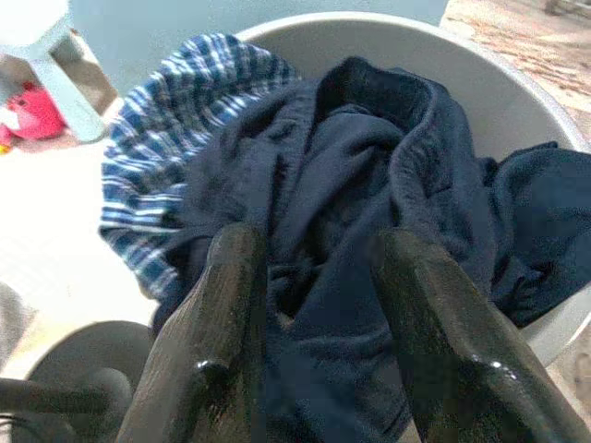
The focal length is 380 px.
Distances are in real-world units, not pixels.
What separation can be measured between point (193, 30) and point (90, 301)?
26.62 inches

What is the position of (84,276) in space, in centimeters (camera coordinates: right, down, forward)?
(-47.3, 12.1, 82.7)

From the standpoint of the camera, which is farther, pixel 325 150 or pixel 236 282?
pixel 325 150

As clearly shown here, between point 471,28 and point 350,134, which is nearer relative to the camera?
point 350,134

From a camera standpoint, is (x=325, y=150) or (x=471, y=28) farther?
(x=471, y=28)

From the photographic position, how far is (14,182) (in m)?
0.936

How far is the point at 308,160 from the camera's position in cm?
24.4

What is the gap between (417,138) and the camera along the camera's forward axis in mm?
231

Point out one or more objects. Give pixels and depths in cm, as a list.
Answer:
- blue checked cloth [176,128]: 28.1 cm

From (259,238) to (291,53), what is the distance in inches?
12.18

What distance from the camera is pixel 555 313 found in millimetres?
219

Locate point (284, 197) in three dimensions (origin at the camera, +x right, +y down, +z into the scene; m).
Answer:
(-0.007, -0.014, 0.219)

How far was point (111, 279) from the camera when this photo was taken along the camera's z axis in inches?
32.51

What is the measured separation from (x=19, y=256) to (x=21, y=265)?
25 millimetres

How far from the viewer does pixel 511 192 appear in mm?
262

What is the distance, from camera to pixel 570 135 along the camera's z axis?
27.5cm

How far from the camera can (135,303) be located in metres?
0.804

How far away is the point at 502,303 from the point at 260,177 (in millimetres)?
172
